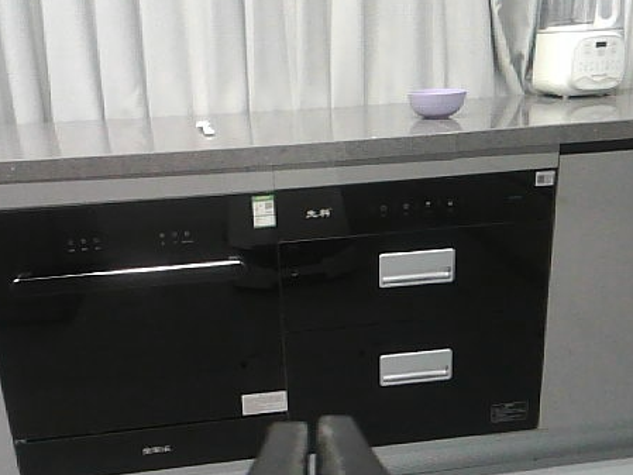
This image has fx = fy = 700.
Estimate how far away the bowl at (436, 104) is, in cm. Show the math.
Actual span ~ 11.4 cm
Endpoints: (410, 104), (463, 104)
Apparent span = 463 - 410 = 53 px
Depth = focal length * actual span / apparent span = 700 * 11.4 / 53 = 150.6 cm
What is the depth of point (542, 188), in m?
1.448
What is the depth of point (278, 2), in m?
1.856
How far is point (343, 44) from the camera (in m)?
1.886
